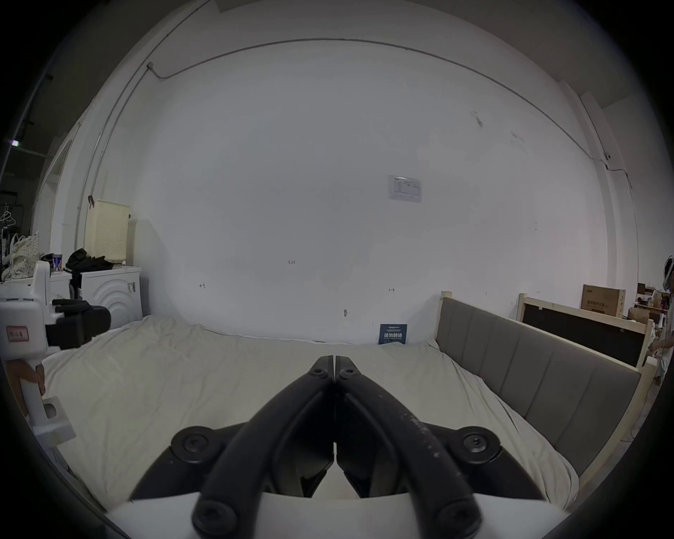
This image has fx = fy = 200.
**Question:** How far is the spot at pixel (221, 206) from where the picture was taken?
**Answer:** It's about 118.2 cm away.

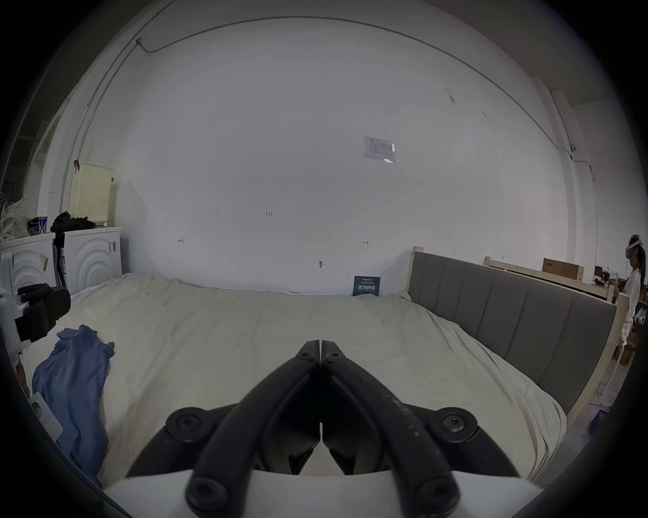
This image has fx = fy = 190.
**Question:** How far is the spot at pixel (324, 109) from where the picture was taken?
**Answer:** It's about 104.9 cm away.

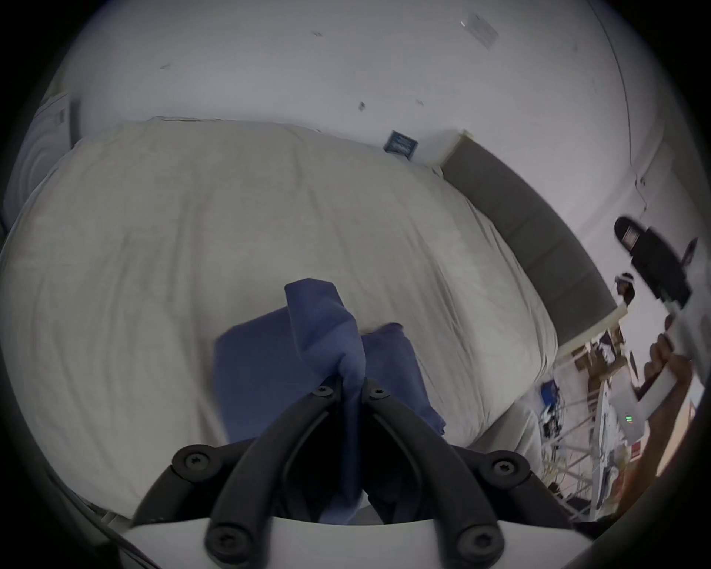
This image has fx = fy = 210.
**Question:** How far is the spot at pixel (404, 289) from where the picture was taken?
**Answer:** It's about 38.1 cm away.

